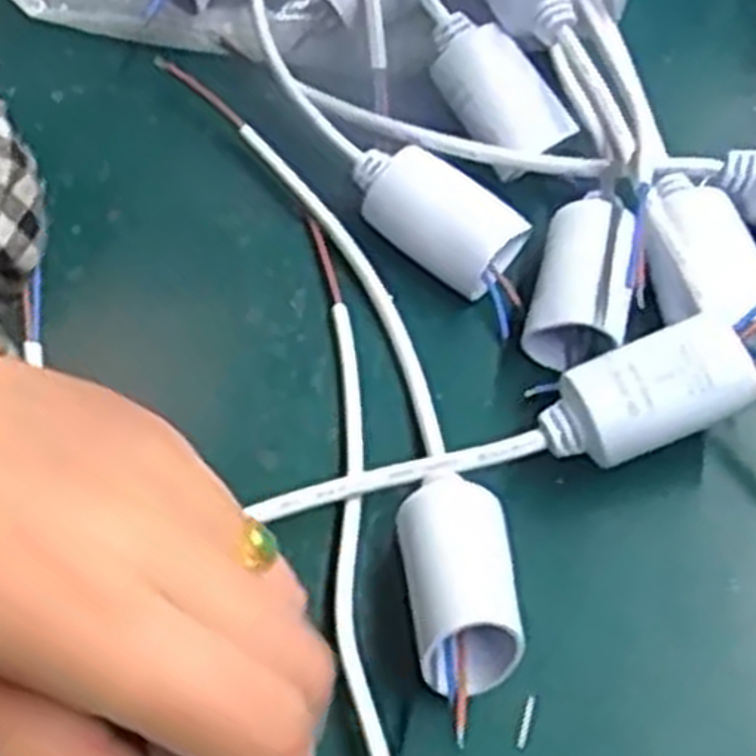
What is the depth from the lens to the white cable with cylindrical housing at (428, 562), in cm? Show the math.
Edge pixels: (161, 56), (464, 745)
True size across the line of sight: about 20.7 cm
Size in the image = sqrt((464 - 161)^2 + (745 - 56)^2) = 753 px
Focal length: about 1160 px
Distance from the camera = focal length * true size / size in the image = 1160 * 20.7 / 753 = 31.9 cm
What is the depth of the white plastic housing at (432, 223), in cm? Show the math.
Edge pixels: (362, 157), (508, 267)
True size across the line of sight: about 5.3 cm
Size in the image = sqrt((508 - 362)^2 + (267 - 157)^2) = 183 px
Distance from the camera = focal length * true size / size in the image = 1160 * 5.3 / 183 = 33.6 cm
